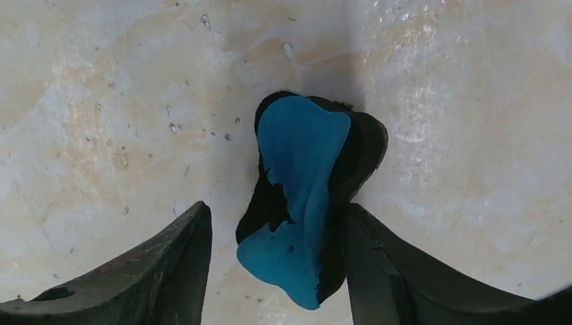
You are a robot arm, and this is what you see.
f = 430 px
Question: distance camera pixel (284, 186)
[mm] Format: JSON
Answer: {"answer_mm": 144}

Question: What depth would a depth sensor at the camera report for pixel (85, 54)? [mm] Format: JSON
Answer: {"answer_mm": 159}

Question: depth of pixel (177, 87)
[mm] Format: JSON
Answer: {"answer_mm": 162}

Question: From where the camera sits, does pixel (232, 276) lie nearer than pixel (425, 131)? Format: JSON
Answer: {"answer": false}

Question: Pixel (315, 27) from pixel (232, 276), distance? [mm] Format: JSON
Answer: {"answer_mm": 114}

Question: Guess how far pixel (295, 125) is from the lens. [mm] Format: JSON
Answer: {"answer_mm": 139}

